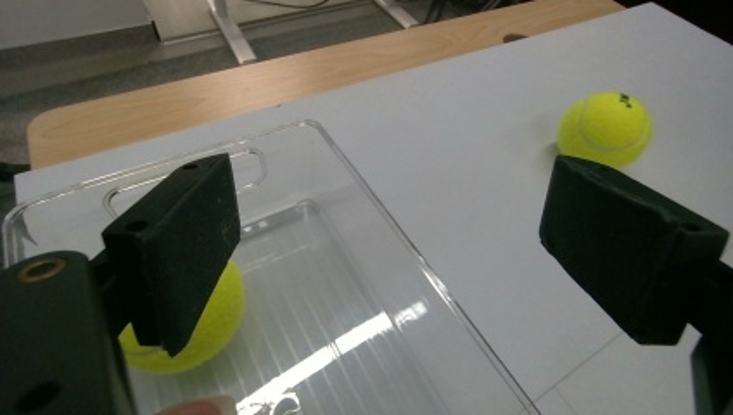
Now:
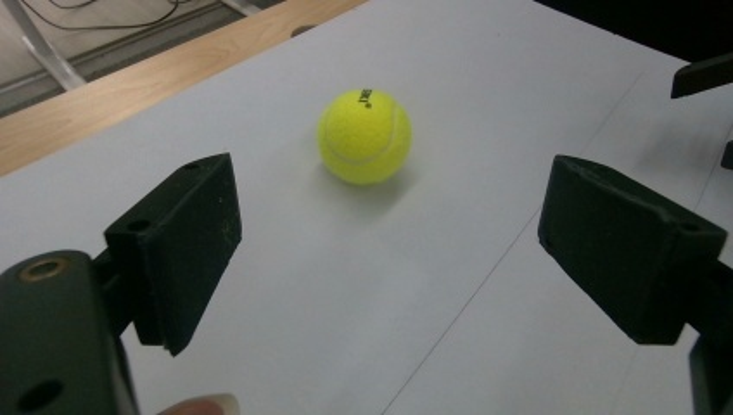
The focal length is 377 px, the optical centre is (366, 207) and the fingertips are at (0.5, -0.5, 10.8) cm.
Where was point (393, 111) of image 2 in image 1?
[646, 114]
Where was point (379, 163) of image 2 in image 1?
[622, 154]
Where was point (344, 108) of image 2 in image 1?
[606, 103]
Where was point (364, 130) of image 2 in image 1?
[621, 124]
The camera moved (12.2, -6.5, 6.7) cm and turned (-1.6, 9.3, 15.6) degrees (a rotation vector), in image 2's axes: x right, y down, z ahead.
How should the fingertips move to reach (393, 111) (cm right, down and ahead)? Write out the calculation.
Same point in image 1: (646, 114)
Lens distortion: small
Corrected for the turn = (646, 114) rotated by (1.6, -9.3, -15.6) degrees = (531, 54)
Parallax in x = 531 - 393 = 138 px
Pixels from centre = 531 - 366 = 165 px
Depth = (focal length × move right - pixels from centre × move ahead) / parallax = (377 × 12.2 - 165 × 6.7) / 138 = (4599.4 - 1105.5) / 138 = 3493.9 / 138 = 25.3 cm
Right of the camera = (x - centre x) × depth / focal length = (393 - 366) × 25.3 / 377 = 1.8 cm
Down from the camera = (y - centre y) × depth / focal length = (111 - 207) × 25.3 / 377 = -6.4 cm
Offset = (right, down, depth) - fingertips = (1.8, -6.4, 25.3) - (0.5, -0.5, 10.8) = (1.3, -5.9, 14.5) cm
Between the fingers? no
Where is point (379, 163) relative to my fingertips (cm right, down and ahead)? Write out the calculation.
Same point in image 1: (622, 154)
Lens distortion: small
Corrected for the turn = (622, 154) rotated by (1.6, -9.3, -15.6) degrees = (520, 94)
Parallax in x = 520 - 379 = 141 px
Pixels from centre = 520 - 366 = 154 px
Depth = (focal length × move right - pixels from centre × move ahead) / parallax = (377 × 12.2 - 154 × 6.7) / 141 = (4599.4 - 1031.8) / 141 = 3567.6 / 141 = 25.3 cm
Right of the camera = (x - centre x) × depth / focal length = (379 - 366) × 25.3 / 377 = 0.9 cm
Down from the camera = (y - centre y) × depth / focal length = (163 - 207) × 25.3 / 377 = -3.0 cm
Offset = (right, down, depth) - fingertips = (0.9, -3.0, 25.3) - (0.5, -0.5, 10.8) = (0.4, -2.5, 14.5) cm
Between the fingers? no
